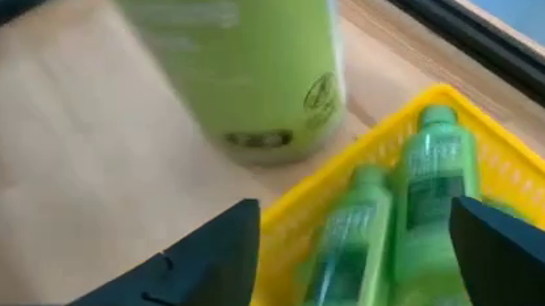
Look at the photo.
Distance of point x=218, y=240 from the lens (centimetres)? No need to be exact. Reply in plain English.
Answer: The depth is 8 cm.
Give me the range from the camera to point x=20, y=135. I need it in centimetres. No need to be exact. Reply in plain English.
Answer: 35 cm.
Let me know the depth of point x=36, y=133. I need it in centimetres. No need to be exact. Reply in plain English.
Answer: Approximately 35 cm.
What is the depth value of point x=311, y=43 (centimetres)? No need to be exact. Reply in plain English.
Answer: 20 cm.
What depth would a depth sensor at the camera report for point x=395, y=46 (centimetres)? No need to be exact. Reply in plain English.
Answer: It's 32 cm away.
